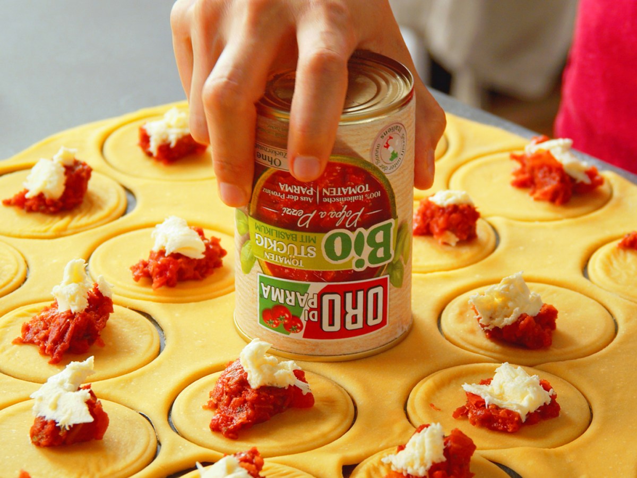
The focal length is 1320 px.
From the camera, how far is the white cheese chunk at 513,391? It's roughly 0.578 m from the lens.
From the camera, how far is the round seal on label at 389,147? It's roughly 0.571 m from the lens.
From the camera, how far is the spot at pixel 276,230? It's roughly 0.581 m from the lens.
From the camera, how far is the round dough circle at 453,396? It's roughly 0.596 m from the lens.
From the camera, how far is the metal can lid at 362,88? It's roughly 0.581 m from the lens.
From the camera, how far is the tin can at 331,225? It's roughly 0.575 m from the lens.
